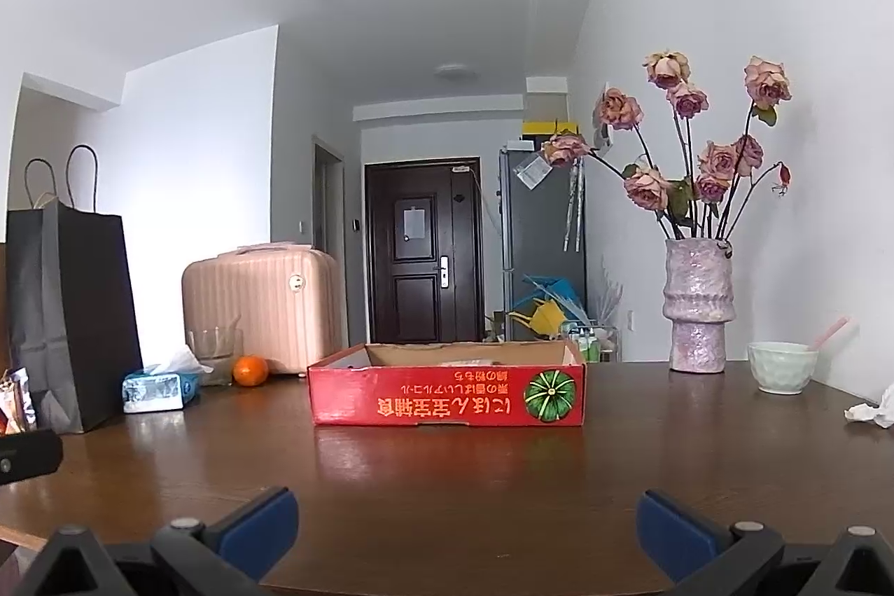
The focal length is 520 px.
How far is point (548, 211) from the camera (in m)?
3.269
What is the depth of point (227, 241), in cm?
292.9
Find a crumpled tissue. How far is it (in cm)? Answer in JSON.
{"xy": [892, 405], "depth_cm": 46.7}
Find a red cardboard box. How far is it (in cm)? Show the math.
Location: (447, 397)
Opposite edges: (308, 383), (585, 383)
Size in pixels = 585 - 308 = 277 px
Actual size ~ 31.5 cm
Distance from the camera = focal length * actual size / size in pixels = 520 * 31.5 / 277 = 59.1 cm
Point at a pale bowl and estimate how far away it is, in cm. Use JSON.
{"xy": [783, 365], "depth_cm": 64.9}
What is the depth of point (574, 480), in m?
0.417
